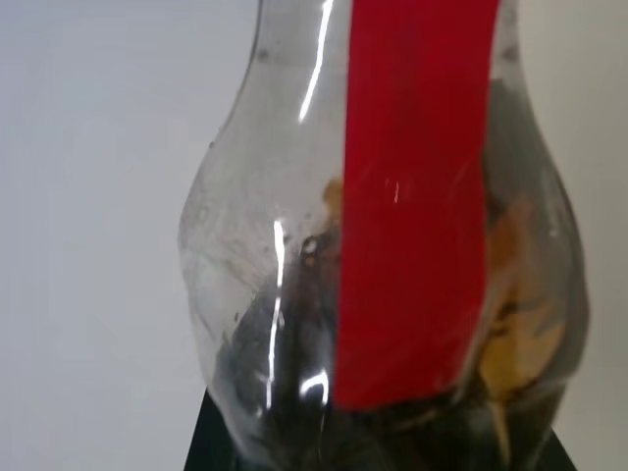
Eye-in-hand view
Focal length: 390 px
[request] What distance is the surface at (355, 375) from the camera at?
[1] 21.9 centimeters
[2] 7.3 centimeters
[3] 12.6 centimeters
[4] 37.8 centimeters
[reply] 2
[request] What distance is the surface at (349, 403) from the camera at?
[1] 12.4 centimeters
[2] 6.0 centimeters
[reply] 2
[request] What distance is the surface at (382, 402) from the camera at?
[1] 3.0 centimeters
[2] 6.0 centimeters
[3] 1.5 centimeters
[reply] 2
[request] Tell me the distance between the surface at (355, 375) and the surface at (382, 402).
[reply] 1.3 centimeters
